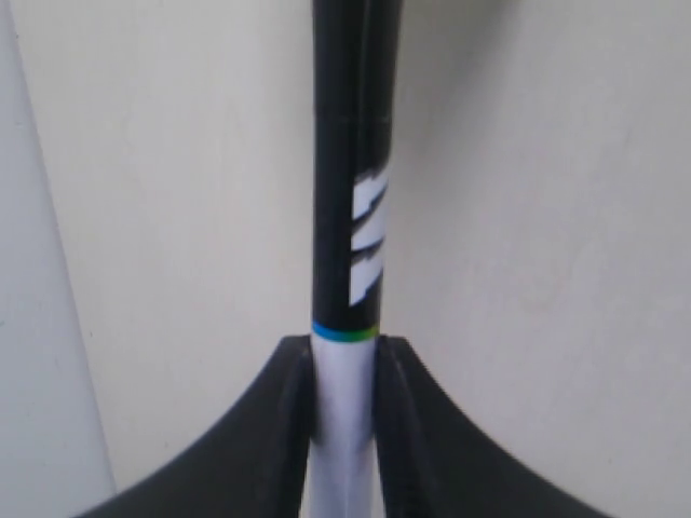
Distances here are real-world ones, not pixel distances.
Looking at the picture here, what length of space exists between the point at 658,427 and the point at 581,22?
0.349ft

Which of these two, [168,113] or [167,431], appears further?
[167,431]

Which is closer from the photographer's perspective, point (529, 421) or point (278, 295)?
point (529, 421)

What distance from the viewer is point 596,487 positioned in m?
0.161

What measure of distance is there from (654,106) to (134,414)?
33.7cm

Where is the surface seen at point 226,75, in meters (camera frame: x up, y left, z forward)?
(0.057, 0.042, 0.191)

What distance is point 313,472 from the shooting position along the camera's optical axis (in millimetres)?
110

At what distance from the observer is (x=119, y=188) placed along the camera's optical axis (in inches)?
10.23

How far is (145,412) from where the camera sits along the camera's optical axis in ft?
1.094

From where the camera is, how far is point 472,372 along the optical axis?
0.173 meters

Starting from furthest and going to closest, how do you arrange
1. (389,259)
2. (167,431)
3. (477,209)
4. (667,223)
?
(167,431)
(389,259)
(477,209)
(667,223)

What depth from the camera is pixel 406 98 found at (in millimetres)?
152

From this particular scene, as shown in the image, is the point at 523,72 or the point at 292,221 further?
the point at 292,221

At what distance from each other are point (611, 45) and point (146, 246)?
0.219 metres

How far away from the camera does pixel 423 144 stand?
154 mm

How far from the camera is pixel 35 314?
32.6 cm

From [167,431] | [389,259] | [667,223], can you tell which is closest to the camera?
[667,223]

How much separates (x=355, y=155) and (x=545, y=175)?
7.3 cm

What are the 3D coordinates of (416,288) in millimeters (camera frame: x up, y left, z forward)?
(-18, -24, 174)

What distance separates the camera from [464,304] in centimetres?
16.5

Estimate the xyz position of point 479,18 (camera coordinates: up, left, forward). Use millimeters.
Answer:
(54, -34, 133)

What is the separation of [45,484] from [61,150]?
0.237m
